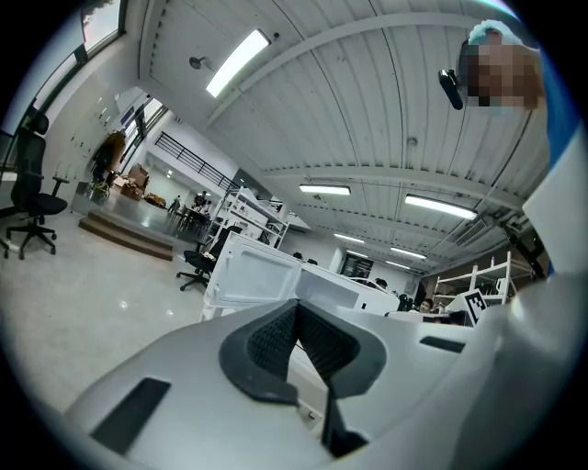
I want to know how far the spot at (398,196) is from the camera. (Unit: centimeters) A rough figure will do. Approximately 230 cm.
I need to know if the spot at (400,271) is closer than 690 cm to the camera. Yes
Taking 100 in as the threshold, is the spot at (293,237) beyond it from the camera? Yes
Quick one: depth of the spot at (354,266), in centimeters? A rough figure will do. Roughly 441 cm.
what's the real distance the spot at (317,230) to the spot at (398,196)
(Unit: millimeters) The distance is about 2808 mm.
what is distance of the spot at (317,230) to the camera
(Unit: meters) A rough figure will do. Somewhere near 4.74 m.
